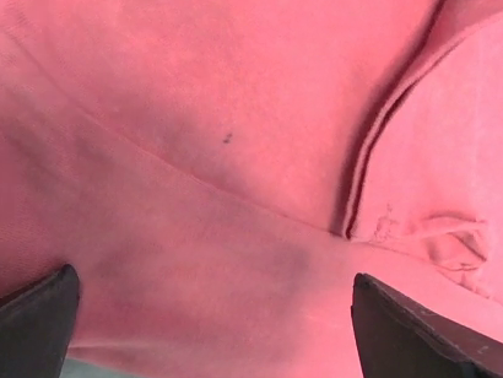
How far must the arm move sideways so the gripper is aligned with the cloth at [228, 123]? -> right by 5 mm
From the fingertips, how far forward (along the gripper axis) is the cloth at [228, 123]? -> 40 mm
